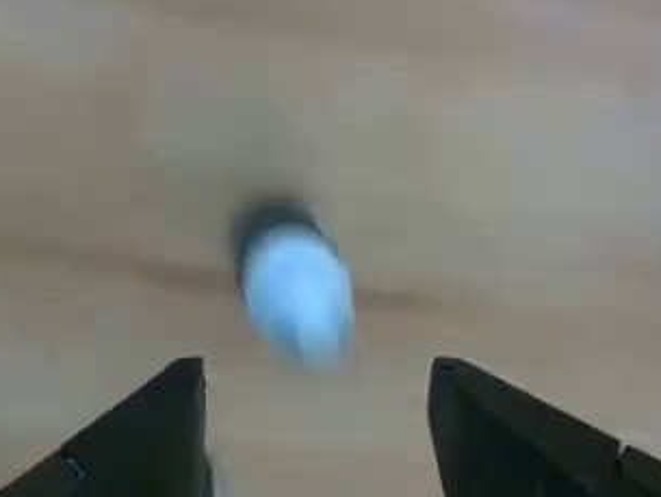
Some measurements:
Prompt: Jaw opening for the white-capped dark food-coloring bottle at [287, 285] in cm? No need to be exact.
Response: 2 centimetres

